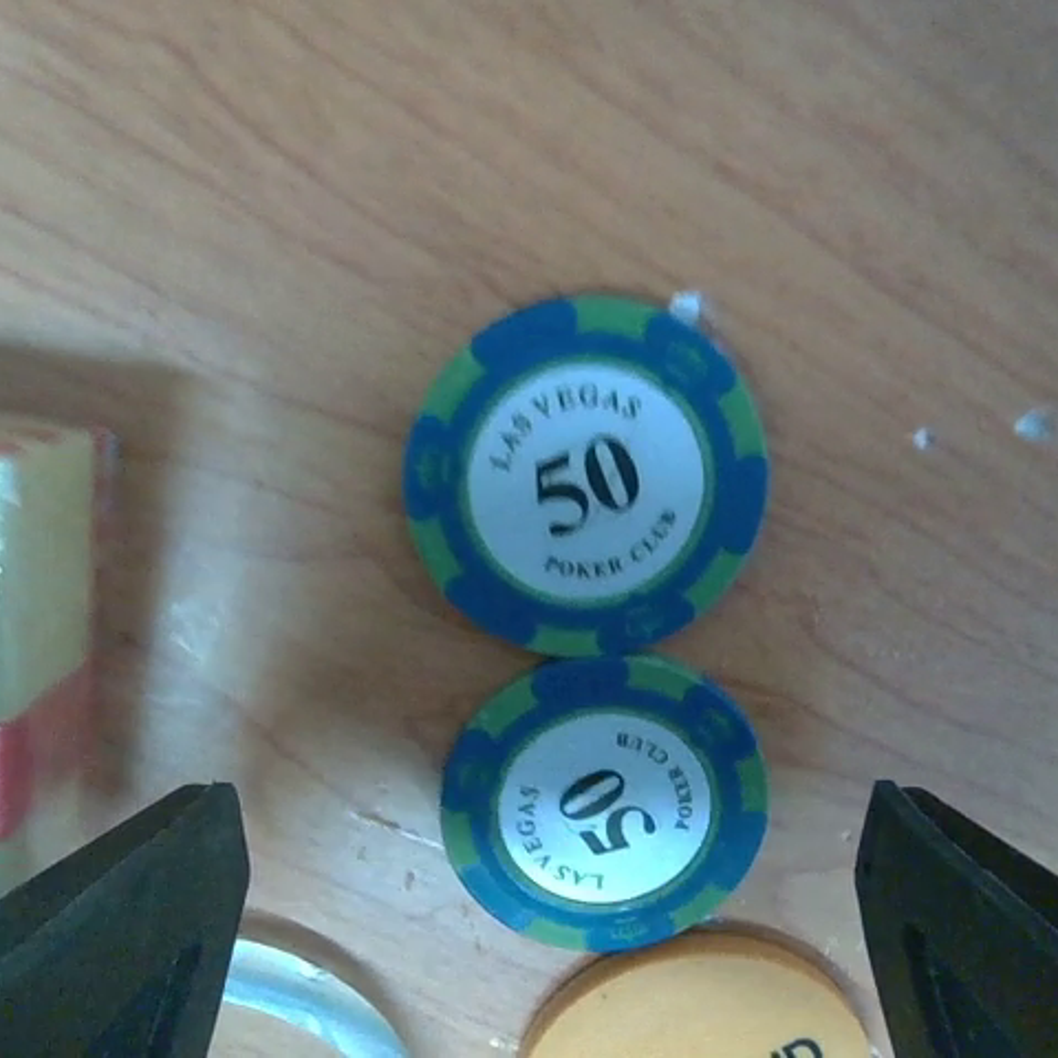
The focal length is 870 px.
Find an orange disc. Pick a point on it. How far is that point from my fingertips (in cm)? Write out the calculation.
Where the fingertips would meet: at (553, 833), depth ~ 9.5 cm
Orange disc: at (697, 1012), depth ~ 11.1 cm
Forward = object depth - fingertip depth = 11.1 - 9.5 = 1.6 cm
Right of the fingertips ~ 1.9 cm
Down from the fingertips ~ 2.9 cm
Distance = sqrt(forward**2 + right**2 + down**2) = sqrt(1.6**2 + 1.9**2 + 2.9**2) = 3.8 cm
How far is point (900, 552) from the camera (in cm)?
10.1
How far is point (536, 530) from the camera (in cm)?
9.5
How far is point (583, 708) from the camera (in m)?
0.10
